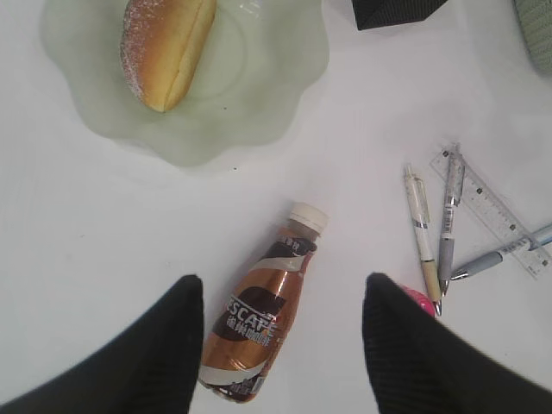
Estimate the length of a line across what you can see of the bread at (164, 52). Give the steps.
Physical span ≈ 5.9 cm
Edges: (121, 47), (200, 57)
Span in the image = sqrt((200 - 121)^2 + (57 - 47)^2) = 80 px
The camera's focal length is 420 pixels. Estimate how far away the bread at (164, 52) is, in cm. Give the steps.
Distance = focal length * physical span / span in the image = 420 * 5.9 / 80 = 31.0 cm
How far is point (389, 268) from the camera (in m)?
0.41
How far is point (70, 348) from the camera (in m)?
0.36
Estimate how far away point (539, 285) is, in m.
0.43
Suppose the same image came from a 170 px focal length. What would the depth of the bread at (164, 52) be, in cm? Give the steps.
Distance = focal length * physical span / span in the image = 170 * 5.9 / 80 = 12.5 cm
